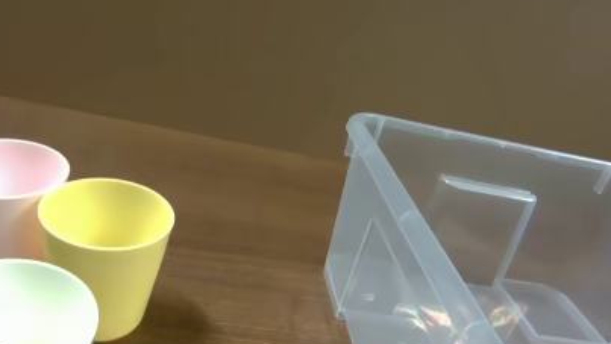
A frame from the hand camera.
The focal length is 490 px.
Prompt: If I drew a straight line from the spot at (102,264) to the spot at (382,293), how long would it be, in cm?
Response: 15.8 cm

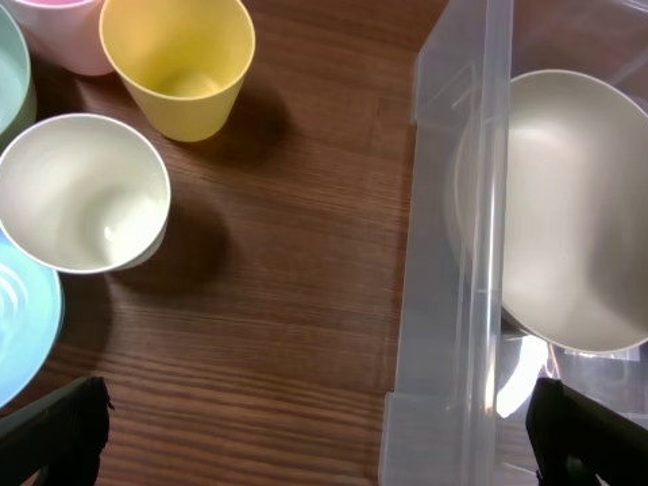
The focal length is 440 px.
Prompt: If I drew a straight line from the spot at (326,463) to the spot at (381,299), how long would it be, in cm?
Response: 11.6 cm

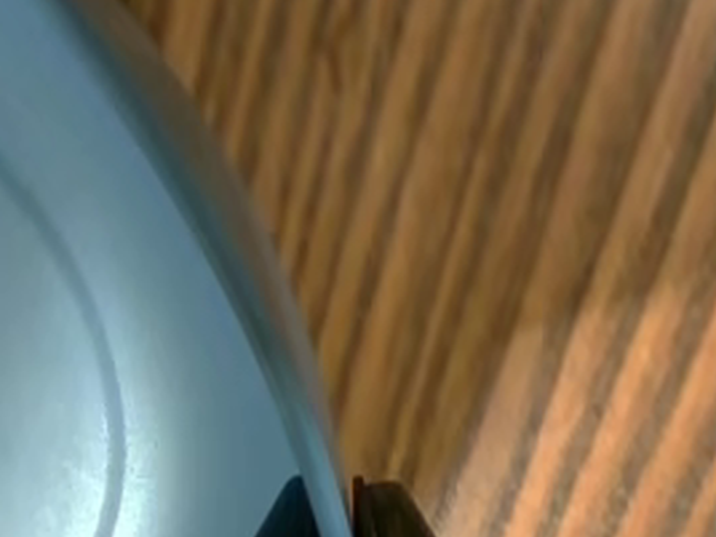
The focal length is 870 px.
Prompt: If I drew a straight line from the spot at (663,527) to the spot at (508,316), how long would it be, in cm?
Response: 3.8 cm

